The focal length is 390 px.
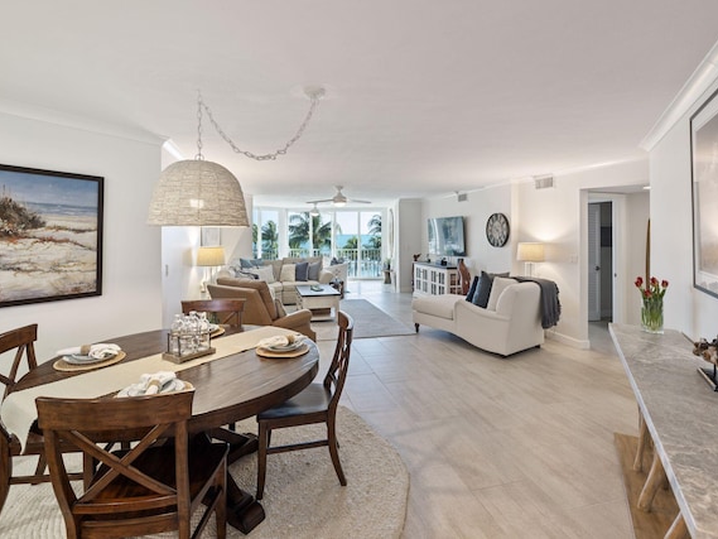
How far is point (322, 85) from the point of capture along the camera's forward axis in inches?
94.5

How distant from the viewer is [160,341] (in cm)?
247

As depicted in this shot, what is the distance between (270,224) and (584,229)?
8.34 m

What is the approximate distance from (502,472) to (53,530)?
2416 mm

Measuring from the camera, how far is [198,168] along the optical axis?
2022 millimetres

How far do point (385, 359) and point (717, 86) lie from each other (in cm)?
361

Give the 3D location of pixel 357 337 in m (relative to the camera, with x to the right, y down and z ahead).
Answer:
(-0.02, 0.96, 5.49)

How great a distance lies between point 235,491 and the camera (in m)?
2.02

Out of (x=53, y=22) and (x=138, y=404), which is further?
(x=53, y=22)

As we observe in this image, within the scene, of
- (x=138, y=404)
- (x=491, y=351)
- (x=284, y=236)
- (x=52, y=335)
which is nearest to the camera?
(x=138, y=404)

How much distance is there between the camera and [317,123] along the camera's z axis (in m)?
3.19

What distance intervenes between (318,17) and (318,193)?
6501 millimetres

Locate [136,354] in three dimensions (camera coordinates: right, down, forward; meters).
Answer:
(-1.25, 0.48, 2.19)

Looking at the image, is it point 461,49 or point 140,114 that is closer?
point 461,49

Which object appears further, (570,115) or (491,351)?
(491,351)

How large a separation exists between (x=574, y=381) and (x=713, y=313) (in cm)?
184

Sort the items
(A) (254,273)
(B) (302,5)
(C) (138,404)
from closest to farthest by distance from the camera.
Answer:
(C) (138,404)
(B) (302,5)
(A) (254,273)

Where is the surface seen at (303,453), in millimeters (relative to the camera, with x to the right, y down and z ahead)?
(-374, 1240, 2617)

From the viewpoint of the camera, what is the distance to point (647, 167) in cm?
432

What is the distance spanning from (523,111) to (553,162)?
7.10 feet

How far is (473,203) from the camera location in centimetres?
750

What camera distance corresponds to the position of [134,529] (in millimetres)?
1366

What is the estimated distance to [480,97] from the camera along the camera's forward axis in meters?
2.63
